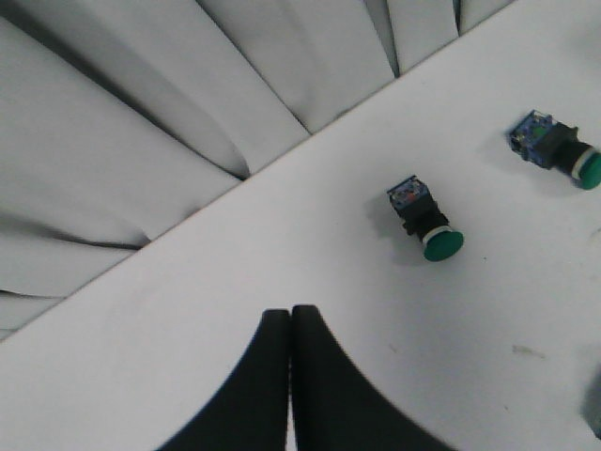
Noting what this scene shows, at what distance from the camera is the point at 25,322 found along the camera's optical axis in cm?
60.7

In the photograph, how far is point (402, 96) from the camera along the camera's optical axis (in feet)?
1.683

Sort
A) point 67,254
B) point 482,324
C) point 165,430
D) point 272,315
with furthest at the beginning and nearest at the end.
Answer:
point 67,254 → point 165,430 → point 482,324 → point 272,315

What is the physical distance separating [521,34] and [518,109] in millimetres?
90

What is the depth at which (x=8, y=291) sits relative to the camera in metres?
0.540

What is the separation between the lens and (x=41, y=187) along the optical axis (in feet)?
1.388

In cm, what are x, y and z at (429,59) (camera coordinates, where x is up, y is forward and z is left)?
(16.2, 51.6, -14.3)

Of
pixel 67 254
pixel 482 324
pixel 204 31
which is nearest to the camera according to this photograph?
pixel 204 31

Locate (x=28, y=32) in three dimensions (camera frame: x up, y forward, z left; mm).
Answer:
(119, 321, 189)

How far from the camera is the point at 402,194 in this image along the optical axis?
0.439 meters

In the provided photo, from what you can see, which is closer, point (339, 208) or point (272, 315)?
point (272, 315)

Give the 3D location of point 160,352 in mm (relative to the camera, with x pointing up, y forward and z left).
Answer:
(-165, 516, 157)

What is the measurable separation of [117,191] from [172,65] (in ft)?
0.555

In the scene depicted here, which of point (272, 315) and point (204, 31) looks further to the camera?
point (204, 31)

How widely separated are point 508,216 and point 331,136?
20.9 cm

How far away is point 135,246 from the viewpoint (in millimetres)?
583

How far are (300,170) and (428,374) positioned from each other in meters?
0.253

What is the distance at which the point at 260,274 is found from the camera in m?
0.502

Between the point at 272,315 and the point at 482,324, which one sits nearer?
the point at 272,315

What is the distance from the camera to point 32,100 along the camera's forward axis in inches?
13.58

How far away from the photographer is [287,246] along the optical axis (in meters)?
0.501

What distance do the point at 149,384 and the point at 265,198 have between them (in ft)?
0.786

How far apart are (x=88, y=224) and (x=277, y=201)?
20.6cm
